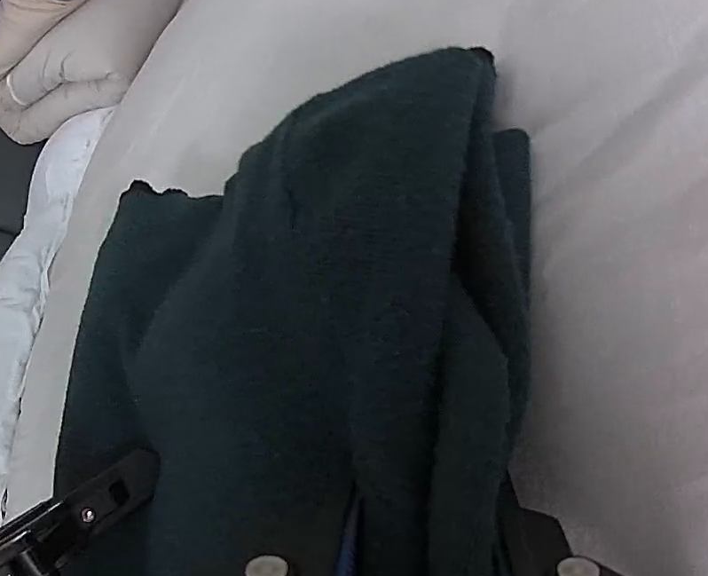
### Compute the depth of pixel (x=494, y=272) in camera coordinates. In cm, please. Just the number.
11.6

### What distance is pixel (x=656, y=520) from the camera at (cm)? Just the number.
9.4

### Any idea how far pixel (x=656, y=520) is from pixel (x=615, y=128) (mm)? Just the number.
106

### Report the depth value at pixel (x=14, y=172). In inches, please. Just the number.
54.3

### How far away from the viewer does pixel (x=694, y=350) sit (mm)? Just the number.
102

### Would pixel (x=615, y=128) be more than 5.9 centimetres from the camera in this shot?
yes

